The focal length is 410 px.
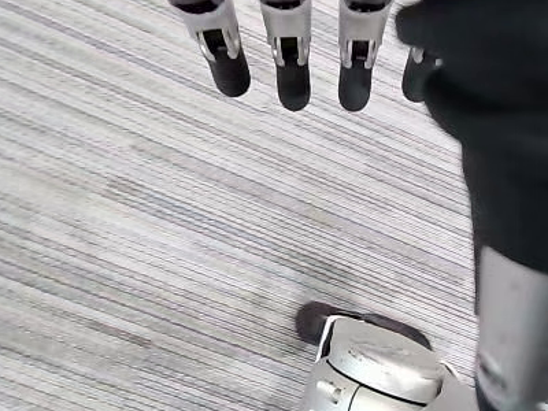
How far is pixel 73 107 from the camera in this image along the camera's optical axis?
600mm

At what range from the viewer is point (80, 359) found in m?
0.543

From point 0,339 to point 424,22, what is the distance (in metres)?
0.622

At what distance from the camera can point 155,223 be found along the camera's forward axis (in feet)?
1.881

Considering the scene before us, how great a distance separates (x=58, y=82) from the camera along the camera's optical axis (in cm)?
60.6

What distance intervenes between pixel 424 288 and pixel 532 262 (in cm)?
53.3

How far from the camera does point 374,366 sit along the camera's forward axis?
248mm

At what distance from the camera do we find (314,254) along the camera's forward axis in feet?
1.869

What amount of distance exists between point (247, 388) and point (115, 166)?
1.100 ft

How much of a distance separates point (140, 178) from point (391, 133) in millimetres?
360

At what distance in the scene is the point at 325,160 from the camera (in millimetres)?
598

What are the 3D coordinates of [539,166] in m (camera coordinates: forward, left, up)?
(0.056, -0.039, 0.006)

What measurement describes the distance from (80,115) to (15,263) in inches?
7.96

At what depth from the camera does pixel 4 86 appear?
602 millimetres

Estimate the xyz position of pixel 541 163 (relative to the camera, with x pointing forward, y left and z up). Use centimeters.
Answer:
(5.5, -3.9, 0.6)

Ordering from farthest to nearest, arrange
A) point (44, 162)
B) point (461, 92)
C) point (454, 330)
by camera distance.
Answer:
point (44, 162)
point (454, 330)
point (461, 92)

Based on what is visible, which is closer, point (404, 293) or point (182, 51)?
point (404, 293)

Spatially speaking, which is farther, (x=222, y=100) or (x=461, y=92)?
(x=222, y=100)

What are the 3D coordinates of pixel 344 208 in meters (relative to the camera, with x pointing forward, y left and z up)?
(0.584, -0.102, -0.005)

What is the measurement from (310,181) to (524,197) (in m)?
0.532

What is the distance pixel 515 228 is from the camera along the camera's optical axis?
0.065 metres

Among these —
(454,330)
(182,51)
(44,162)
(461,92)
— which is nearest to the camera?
(461,92)
